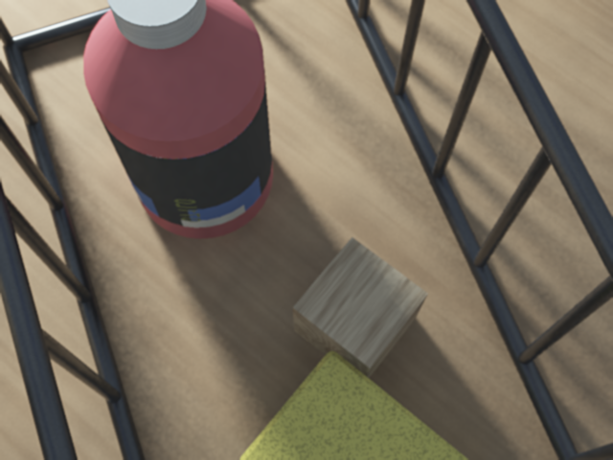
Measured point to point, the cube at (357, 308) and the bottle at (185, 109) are 10.6 cm apart.
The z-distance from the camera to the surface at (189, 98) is 28.4 cm.
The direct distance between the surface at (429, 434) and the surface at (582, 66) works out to 20.4 cm.
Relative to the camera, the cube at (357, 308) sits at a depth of 33.5 cm.
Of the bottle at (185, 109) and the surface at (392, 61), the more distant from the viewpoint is the surface at (392, 61).
